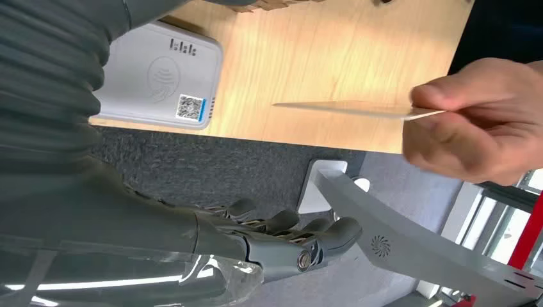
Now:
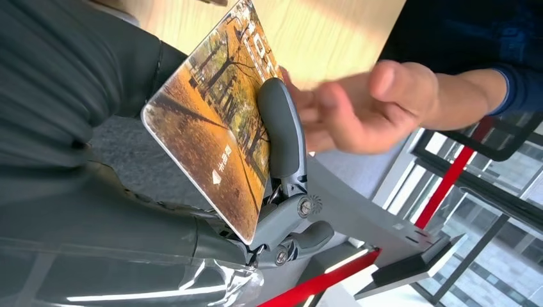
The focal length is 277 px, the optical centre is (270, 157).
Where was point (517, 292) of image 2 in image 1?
out of view
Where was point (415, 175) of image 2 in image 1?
[484, 209]
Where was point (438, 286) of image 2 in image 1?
out of view
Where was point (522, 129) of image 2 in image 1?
out of view
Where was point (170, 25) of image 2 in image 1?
[246, 50]
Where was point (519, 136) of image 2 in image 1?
out of view
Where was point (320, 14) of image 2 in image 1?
[387, 29]
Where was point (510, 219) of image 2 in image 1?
out of view
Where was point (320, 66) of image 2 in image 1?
[390, 83]
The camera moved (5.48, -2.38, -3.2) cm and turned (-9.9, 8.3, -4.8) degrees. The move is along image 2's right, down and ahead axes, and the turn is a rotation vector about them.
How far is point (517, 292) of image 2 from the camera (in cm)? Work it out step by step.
Match in image 1: out of view, so can't triangulate
Estimated depth ≈ 235.4 cm
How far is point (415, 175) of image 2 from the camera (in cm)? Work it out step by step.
Match in image 1: (484, 209)
Lens distortion: small
Corrected for the turn = (484, 209) rotated by (9.9, -8.3, 4.8) degrees = (420, 172)
Disparity in x = 420 - 415 = 5 px, too small to triangulate
Estimated depth ≈ 295.3 cm
